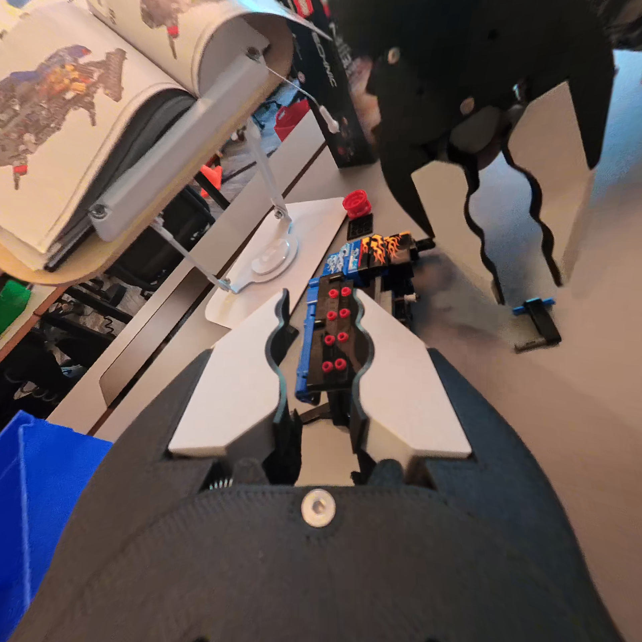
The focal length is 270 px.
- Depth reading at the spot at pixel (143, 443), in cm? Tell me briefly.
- About 6.4 cm from the camera.
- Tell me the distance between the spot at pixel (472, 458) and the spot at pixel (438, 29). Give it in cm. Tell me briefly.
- Approximately 16.7 cm.
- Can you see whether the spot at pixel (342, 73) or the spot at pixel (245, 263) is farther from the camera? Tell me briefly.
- Looks like the spot at pixel (245, 263).
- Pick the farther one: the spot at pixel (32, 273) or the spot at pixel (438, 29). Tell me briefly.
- It would be the spot at pixel (32, 273).
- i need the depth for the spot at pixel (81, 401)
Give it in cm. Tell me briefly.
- Roughly 45.6 cm from the viewpoint.
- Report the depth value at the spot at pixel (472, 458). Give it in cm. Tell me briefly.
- About 6.1 cm from the camera.
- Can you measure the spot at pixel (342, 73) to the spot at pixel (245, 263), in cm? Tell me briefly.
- Looks like 26.0 cm.
